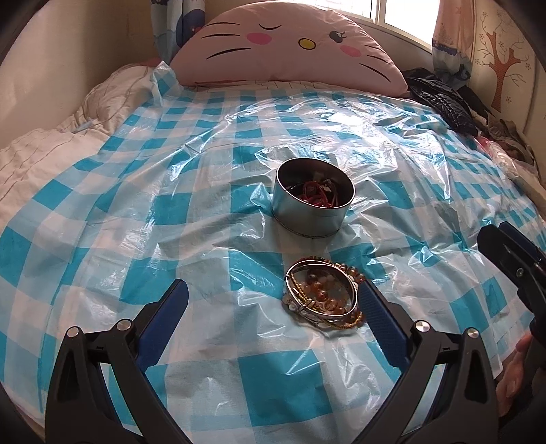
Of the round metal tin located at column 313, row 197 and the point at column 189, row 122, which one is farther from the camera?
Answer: As for the point at column 189, row 122 and the round metal tin located at column 313, row 197, the farther away is the point at column 189, row 122.
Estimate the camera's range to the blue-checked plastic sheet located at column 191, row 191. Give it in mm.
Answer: The z-distance from the camera to the blue-checked plastic sheet located at column 191, row 191 is 274 mm.
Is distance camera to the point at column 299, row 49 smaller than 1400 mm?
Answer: Yes.
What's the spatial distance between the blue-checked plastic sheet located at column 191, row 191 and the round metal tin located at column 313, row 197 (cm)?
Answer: Measured in 3D, the distance from the blue-checked plastic sheet located at column 191, row 191 to the round metal tin located at column 313, row 197 is 16.6 cm.
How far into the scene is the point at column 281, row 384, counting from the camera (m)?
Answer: The distance between the lens and the point at column 281, row 384 is 0.106 m.
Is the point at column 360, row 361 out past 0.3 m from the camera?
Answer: No.
